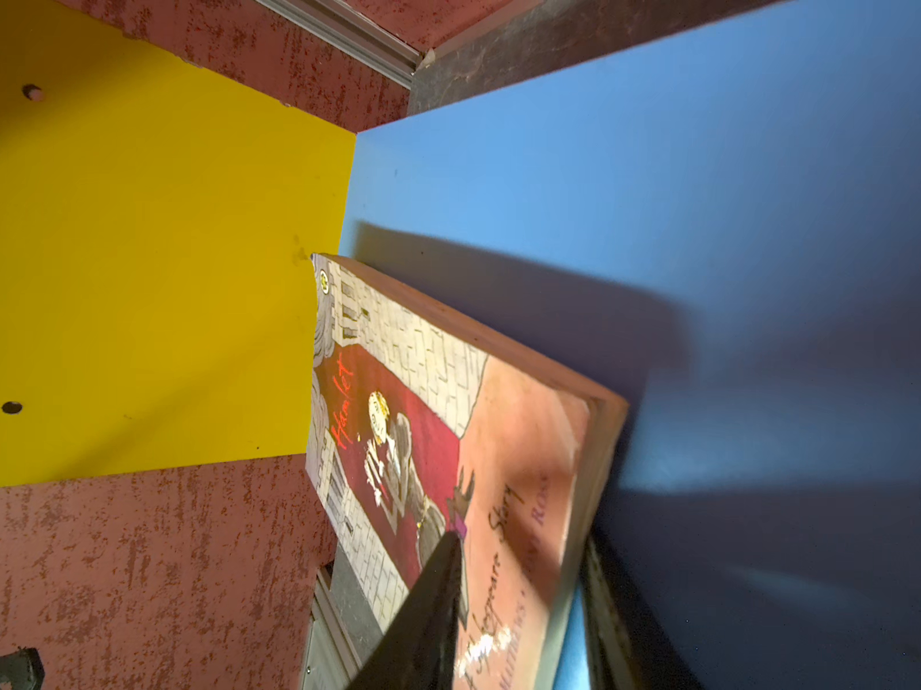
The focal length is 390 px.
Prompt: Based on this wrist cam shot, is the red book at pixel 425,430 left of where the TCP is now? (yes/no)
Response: yes

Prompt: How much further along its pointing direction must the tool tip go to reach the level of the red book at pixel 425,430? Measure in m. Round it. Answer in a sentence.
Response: The red book at pixel 425,430 lies ahead of the gripper tips, along the gripper axis, by 0.04 meters.

